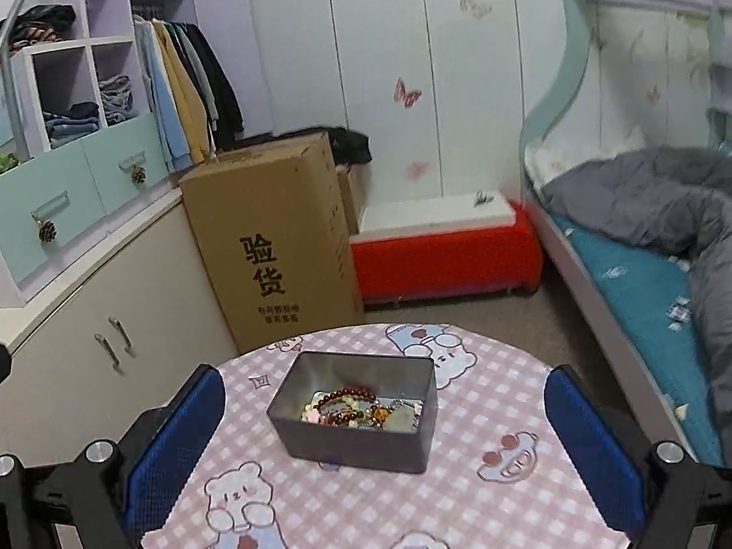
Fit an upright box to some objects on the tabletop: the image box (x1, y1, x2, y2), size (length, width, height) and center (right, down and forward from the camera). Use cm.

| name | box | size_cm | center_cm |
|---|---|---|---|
| gray rectangular box | [267, 352, 438, 473] | [16.0, 10.4, 5.9] | [-0.9, 13.7, 37.9] |

